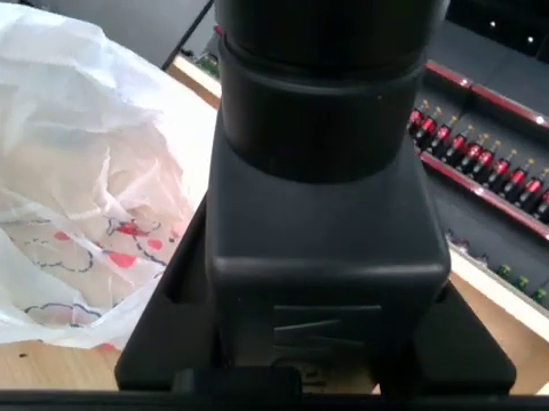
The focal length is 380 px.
- Where along the depth axis is the shopping bag located at (40, 195), counting from the camera? (Unit: inches)
- About 14.7 in
- how far away is pixel (103, 199) from the camera in this shot
(Unit: inches)
- About 16.1 in
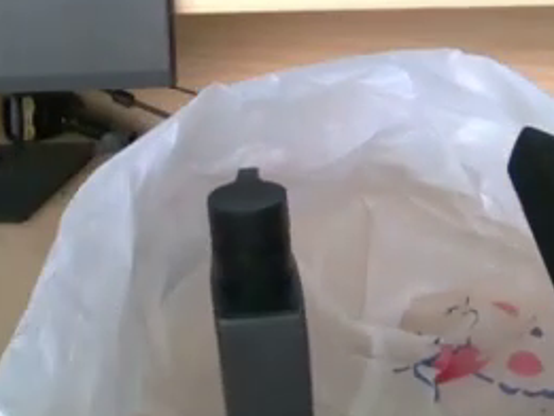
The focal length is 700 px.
- Where along the depth axis is the bag located at (495, 204), counting from the camera? (Unit: inches)
- About 14.0 in
- how far away is the bottle located at (260, 355) from the camera in this shot
(Unit: inches)
- About 10.3 in
